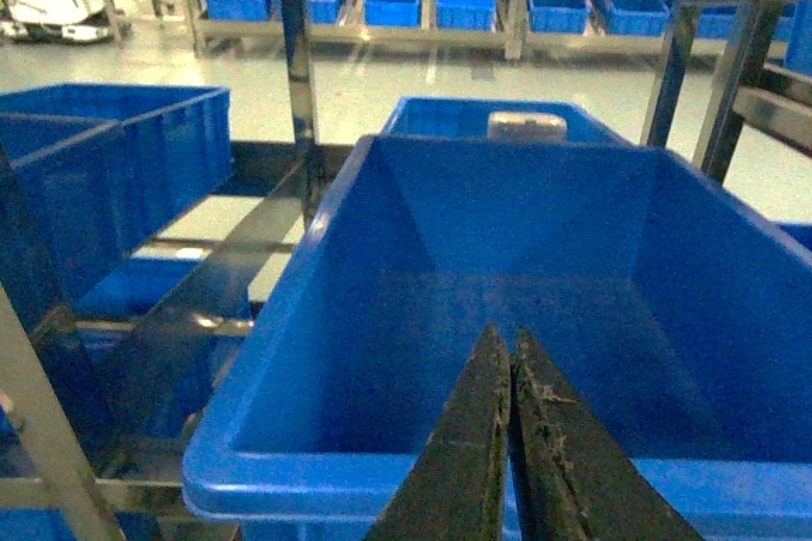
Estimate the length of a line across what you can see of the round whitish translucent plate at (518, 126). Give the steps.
Actual size ≈ 13.2 cm
Edge pixels: (488, 125), (567, 128)
Size in pixels = √((567 - 488)² + (128 - 125)²) = 79 px
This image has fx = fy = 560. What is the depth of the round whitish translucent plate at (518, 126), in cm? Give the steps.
Depth = focal length · actual size / size in pixels = 560 · 13.2 / 79 = 93.6 cm
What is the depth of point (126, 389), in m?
0.459
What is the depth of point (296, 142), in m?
1.052
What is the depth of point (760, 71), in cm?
94.0
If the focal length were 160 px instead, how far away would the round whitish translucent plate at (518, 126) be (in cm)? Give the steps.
Depth = focal length · actual size / size in pixels = 160 · 13.2 / 79 = 26.7 cm
